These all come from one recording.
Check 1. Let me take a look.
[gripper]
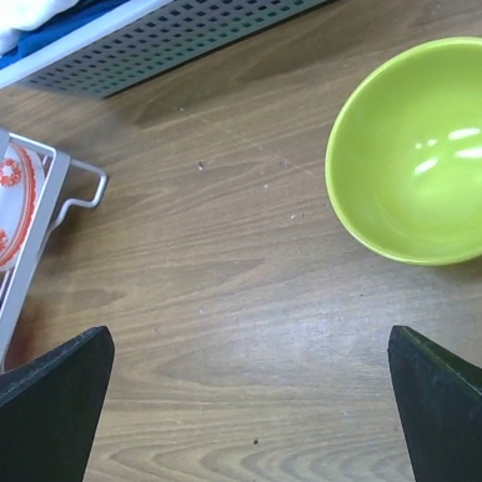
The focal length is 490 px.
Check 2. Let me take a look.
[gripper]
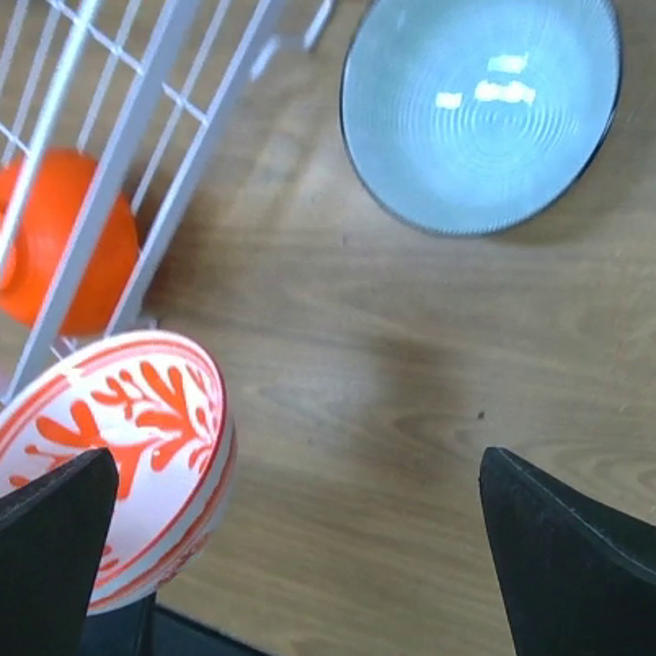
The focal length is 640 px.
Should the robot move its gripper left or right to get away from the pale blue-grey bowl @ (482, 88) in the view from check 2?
Left
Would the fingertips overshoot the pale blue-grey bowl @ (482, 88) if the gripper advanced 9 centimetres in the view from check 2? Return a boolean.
False
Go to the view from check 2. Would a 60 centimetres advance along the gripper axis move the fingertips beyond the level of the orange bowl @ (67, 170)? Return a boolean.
True
